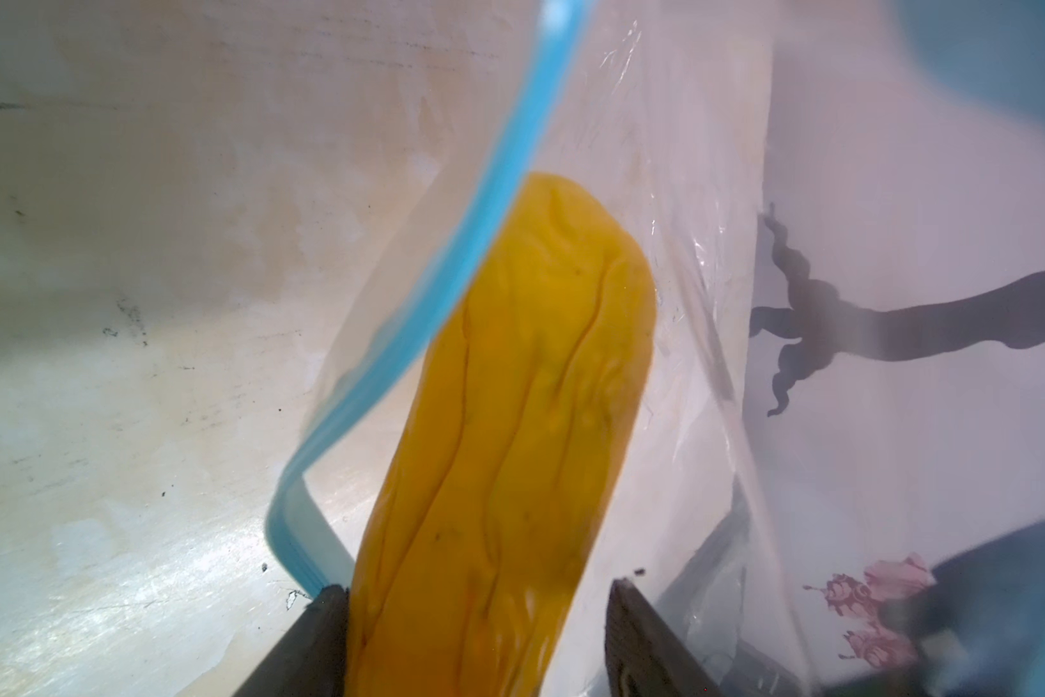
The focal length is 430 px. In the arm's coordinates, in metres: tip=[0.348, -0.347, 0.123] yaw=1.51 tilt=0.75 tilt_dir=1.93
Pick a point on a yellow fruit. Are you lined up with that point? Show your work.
Yellow fruit: pixel (436, 587)
Going straight down, the gripper lands at: (470, 613)
Offset right in the image ≈ -0.013 m
Offset up in the image ≈ 0.015 m
Image right, in the arm's axes = (cos(yaw), sin(yaw)) = (cos(1.51), sin(1.51)) = (0.061, 0.998)
Image up, in the arm's axes = (-sin(yaw), cos(yaw)) = (-0.998, 0.061)
Move = offset right · image right + offset up · image up = -0.013 · (0.061, 0.998) + 0.015 · (-0.998, 0.061) = (-0.016, -0.012) m
New position = tip + move = (0.348, -0.347) + (-0.016, -0.012) = (0.332, -0.359) m
Length of the move = √((-0.016)² + (-0.012)²) = 0.02000 m
Lined up (within 0.02 m)? 0.02000 ≥ 0.02, so no
